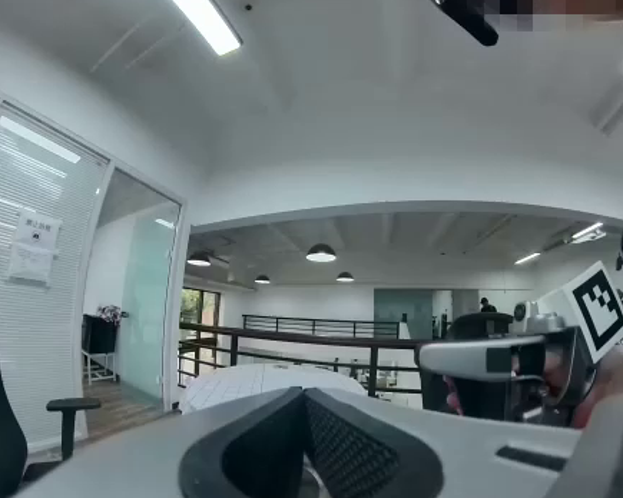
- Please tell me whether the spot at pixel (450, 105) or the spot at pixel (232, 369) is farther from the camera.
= spot at pixel (450, 105)
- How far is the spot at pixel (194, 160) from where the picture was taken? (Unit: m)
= 2.44
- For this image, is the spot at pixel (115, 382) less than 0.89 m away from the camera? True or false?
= false
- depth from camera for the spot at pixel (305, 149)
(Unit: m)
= 2.15
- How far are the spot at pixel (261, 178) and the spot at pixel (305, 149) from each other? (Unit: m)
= 0.54
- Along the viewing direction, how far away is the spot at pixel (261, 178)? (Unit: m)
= 2.22
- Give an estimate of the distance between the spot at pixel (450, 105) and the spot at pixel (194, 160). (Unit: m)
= 2.89
